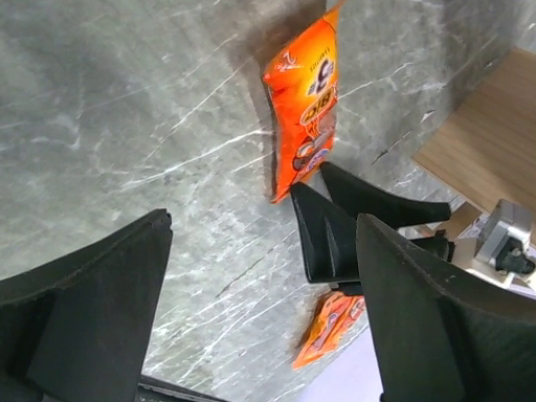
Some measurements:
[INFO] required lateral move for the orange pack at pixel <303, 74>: right
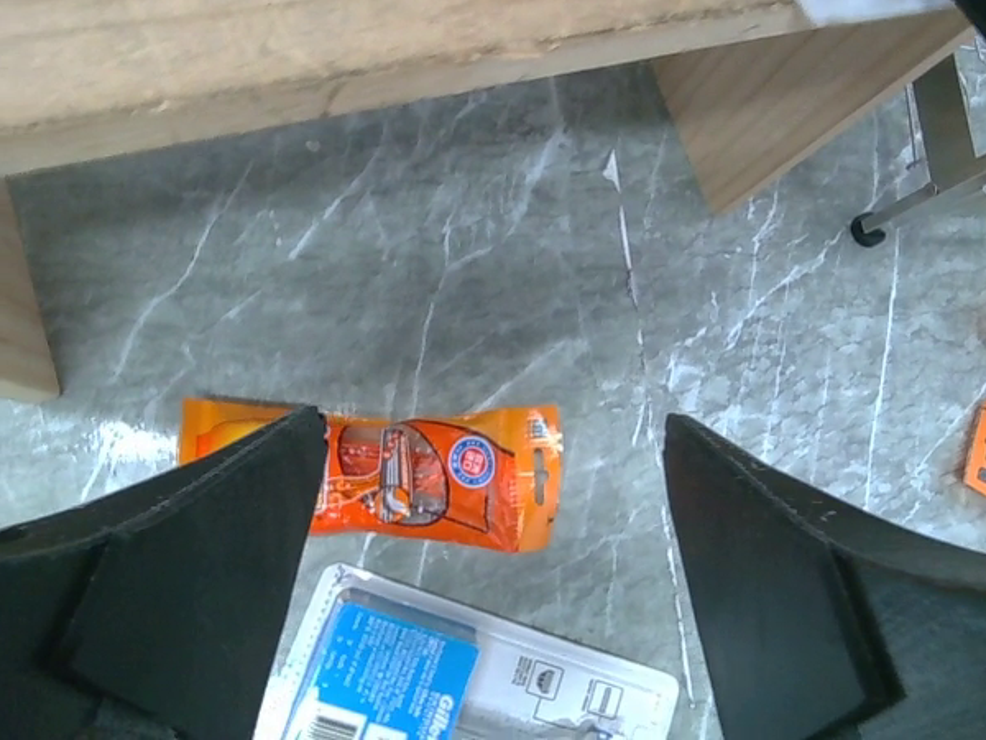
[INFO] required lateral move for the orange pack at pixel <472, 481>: left
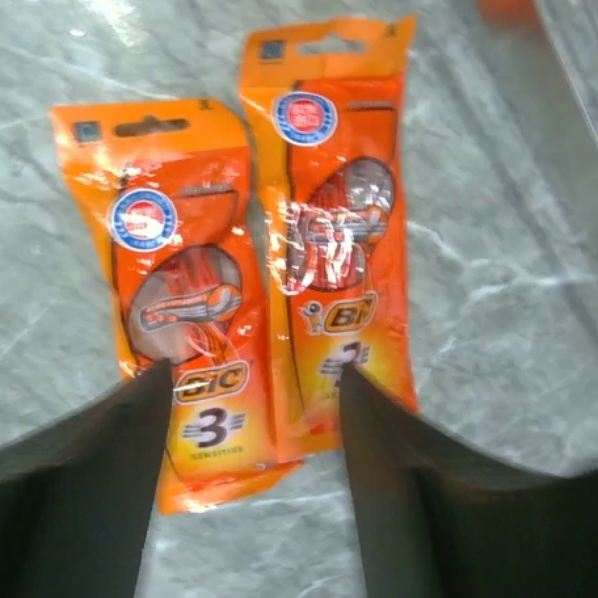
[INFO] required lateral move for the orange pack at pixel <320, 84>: right
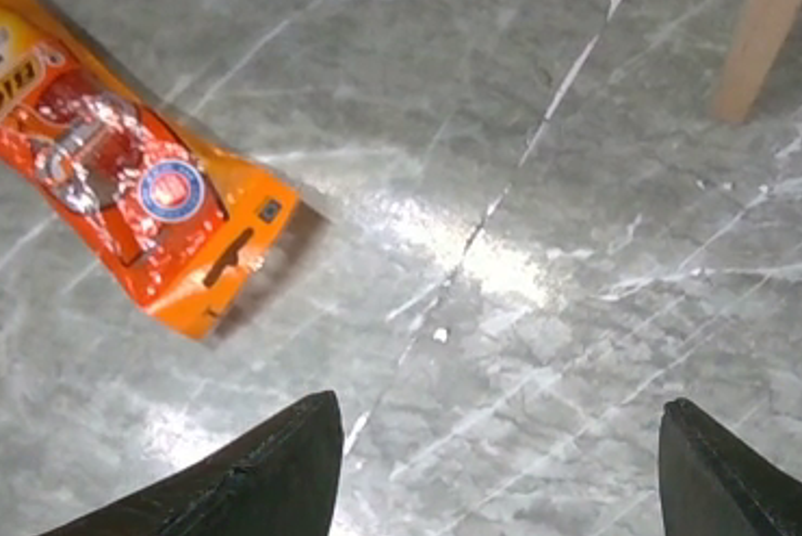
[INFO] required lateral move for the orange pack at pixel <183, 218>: left
